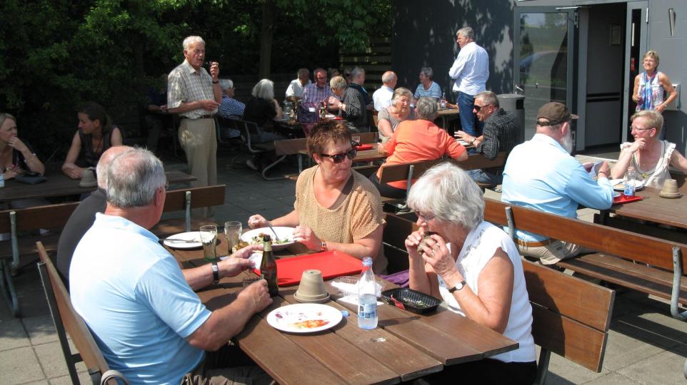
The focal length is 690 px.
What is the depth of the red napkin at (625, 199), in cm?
499.6
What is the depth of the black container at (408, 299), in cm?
288.9
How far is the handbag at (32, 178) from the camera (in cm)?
601.2
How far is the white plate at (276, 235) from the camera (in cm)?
396.3
